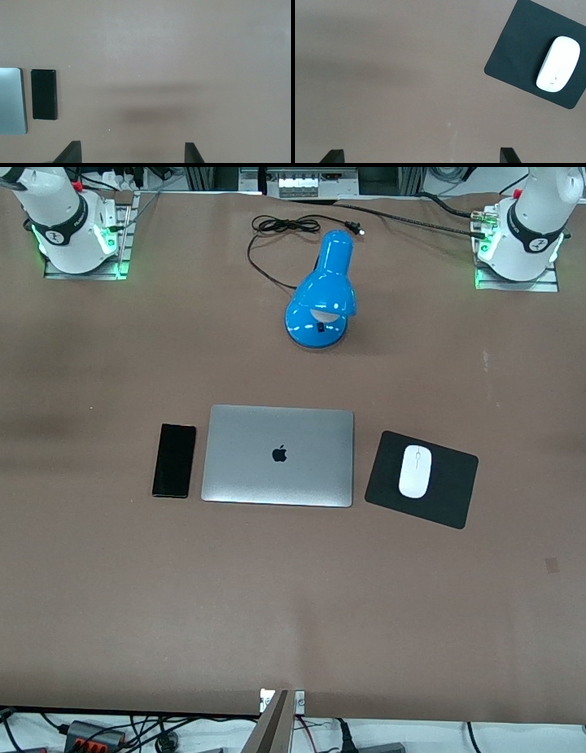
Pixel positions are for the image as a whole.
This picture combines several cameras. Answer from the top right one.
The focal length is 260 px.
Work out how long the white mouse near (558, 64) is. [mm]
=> My estimate is 108 mm.
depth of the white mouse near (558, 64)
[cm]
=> The camera is 49.3 cm from the white mouse near (558, 64).
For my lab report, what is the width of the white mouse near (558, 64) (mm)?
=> Maybe 62 mm.
